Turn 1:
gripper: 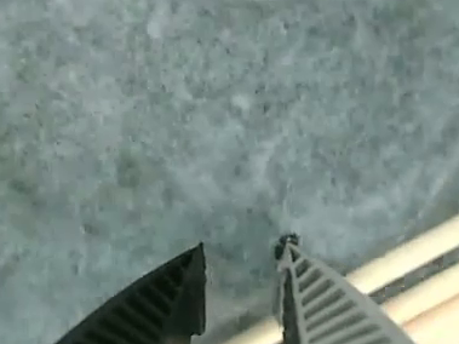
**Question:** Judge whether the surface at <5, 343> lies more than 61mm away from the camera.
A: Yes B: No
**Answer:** A: Yes

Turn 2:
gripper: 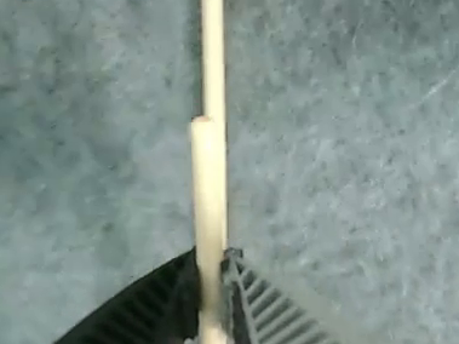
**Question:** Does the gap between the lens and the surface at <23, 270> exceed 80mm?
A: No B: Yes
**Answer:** B: Yes

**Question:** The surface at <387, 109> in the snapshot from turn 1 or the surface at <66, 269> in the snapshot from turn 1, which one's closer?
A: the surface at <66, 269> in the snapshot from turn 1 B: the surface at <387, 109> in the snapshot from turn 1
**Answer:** B: the surface at <387, 109> in the snapshot from turn 1

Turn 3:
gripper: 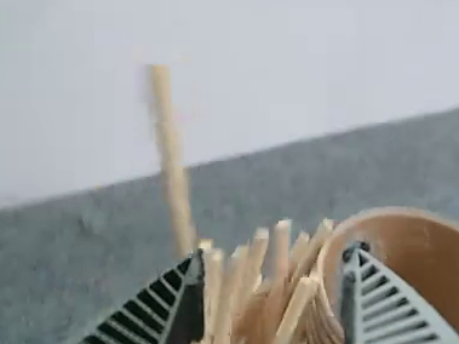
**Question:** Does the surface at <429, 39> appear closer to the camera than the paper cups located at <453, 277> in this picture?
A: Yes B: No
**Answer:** B: No

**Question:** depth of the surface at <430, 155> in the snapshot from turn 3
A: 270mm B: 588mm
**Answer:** B: 588mm

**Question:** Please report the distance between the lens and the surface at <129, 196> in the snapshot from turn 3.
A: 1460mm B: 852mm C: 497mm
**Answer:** C: 497mm

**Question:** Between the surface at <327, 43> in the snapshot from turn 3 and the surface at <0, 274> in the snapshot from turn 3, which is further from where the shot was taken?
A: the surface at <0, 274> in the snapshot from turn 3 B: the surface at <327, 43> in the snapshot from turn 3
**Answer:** B: the surface at <327, 43> in the snapshot from turn 3

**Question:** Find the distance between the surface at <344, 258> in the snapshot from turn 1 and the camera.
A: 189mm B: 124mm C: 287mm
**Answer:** B: 124mm

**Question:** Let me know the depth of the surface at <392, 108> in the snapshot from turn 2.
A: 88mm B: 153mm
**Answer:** B: 153mm

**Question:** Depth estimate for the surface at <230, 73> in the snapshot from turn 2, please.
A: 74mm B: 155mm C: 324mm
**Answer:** B: 155mm

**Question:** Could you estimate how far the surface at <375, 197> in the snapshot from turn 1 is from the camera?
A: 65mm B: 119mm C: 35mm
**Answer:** B: 119mm

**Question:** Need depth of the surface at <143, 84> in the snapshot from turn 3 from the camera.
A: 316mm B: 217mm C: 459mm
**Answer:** C: 459mm

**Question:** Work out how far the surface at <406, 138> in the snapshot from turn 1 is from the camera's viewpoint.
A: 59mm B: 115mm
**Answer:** B: 115mm

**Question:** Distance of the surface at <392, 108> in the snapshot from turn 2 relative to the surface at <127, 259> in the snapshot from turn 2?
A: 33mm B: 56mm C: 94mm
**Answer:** C: 94mm

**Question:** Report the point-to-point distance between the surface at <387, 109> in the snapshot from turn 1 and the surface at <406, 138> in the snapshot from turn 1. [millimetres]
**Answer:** 7mm

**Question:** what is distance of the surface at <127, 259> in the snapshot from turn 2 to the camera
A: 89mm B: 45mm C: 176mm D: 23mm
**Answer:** C: 176mm

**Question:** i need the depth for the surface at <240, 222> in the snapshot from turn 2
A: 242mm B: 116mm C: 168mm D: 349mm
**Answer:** C: 168mm

